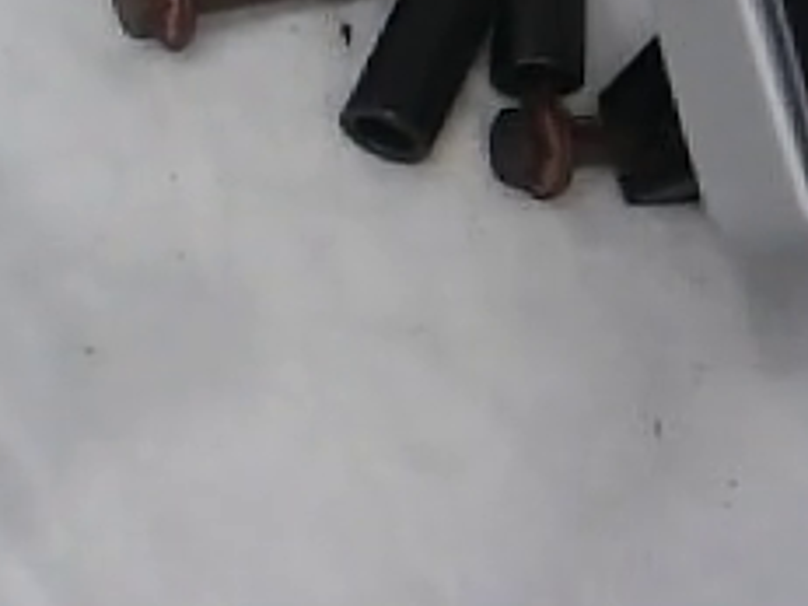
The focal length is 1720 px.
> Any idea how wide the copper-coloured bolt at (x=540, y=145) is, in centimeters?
1.9 cm
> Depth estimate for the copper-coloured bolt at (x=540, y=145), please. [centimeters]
31.5 cm
